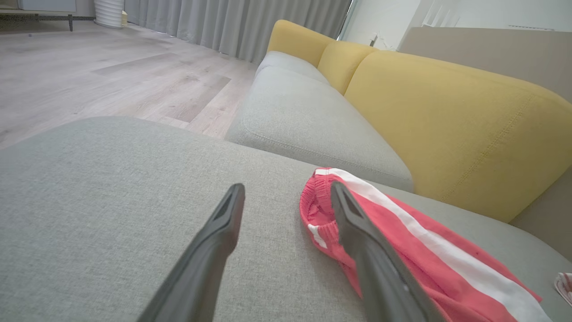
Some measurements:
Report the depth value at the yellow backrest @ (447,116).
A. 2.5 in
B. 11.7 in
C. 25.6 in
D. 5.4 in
C

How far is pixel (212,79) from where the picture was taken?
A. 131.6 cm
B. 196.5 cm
B

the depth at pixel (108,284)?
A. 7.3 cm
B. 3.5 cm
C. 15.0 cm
C

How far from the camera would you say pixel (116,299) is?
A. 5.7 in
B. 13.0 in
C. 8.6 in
A

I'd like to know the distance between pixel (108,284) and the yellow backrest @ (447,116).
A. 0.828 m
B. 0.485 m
A

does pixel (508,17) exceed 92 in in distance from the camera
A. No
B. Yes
A

